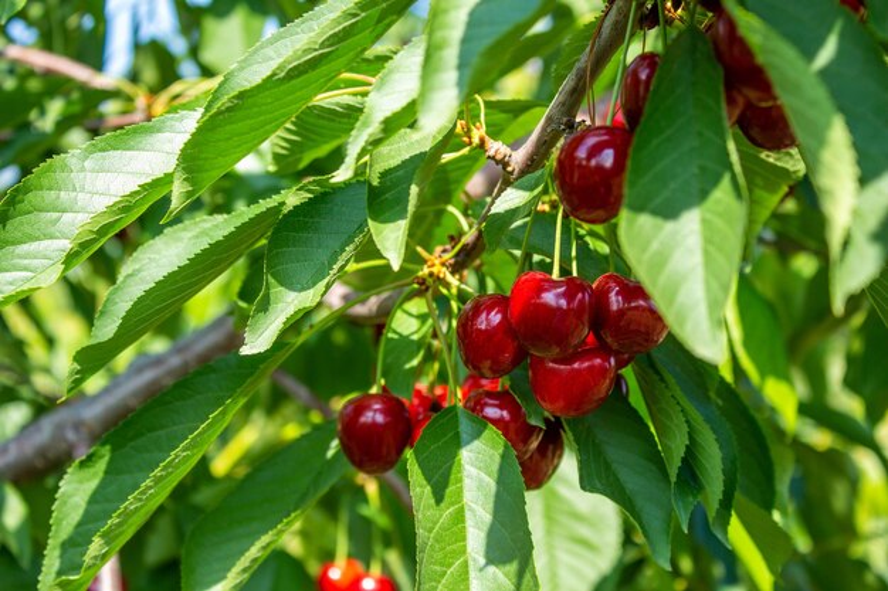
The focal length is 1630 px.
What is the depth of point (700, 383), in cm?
51.3
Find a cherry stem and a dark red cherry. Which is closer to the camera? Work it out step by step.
Cherry stem: at (441, 340), depth ≈ 50.6 cm
Dark red cherry: at (593, 173), depth ≈ 40.6 cm
Compare the depths: 40.6 < 50.6
Closer to the camera: dark red cherry
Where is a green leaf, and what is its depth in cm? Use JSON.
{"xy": [685, 197], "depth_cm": 36.1}
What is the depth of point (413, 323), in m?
0.58
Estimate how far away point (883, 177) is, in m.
0.35
